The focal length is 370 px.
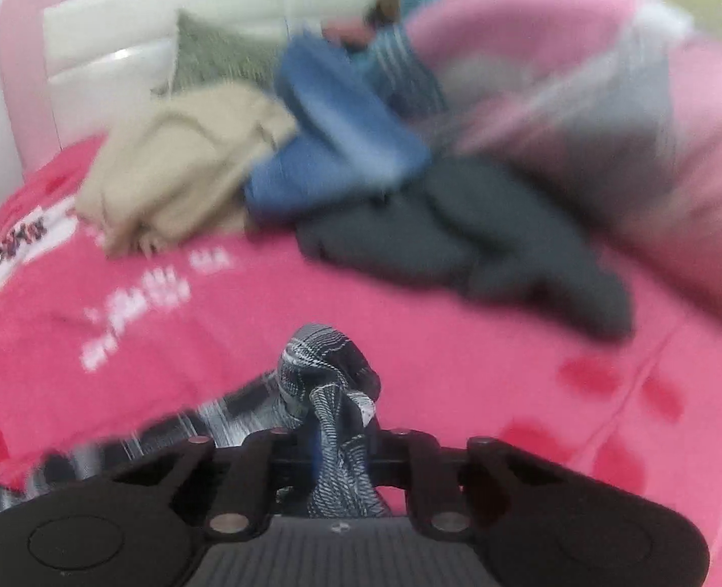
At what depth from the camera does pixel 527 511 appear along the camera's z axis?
5.6cm

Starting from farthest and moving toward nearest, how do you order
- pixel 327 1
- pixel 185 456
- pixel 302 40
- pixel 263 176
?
pixel 327 1
pixel 302 40
pixel 263 176
pixel 185 456

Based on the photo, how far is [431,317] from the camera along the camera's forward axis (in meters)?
0.270

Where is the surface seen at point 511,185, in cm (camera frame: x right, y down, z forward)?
(16.5, -11.9, 37.9)

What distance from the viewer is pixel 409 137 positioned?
0.410 meters

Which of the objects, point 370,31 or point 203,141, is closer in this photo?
point 203,141

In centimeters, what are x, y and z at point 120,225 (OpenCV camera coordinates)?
(-21.7, -6.7, 29.1)

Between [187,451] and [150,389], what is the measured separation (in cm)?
15.3

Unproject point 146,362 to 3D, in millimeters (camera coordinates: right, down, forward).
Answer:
(-140, 43, 216)

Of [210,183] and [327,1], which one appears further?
[327,1]

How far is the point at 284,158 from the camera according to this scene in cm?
32.7

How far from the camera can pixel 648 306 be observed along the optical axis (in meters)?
0.285

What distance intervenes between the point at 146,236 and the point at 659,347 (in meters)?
0.475

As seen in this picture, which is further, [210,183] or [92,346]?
[210,183]

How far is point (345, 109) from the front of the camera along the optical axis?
38.6 cm

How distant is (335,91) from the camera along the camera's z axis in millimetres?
391

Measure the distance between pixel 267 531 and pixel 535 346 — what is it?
0.242 metres

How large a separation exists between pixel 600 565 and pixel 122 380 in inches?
9.96

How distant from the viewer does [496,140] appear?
391 mm

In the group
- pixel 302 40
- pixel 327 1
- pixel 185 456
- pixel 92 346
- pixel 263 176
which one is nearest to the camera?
pixel 185 456

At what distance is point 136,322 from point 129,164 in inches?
7.21

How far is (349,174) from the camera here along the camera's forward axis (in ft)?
1.123

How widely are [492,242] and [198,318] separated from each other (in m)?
0.232
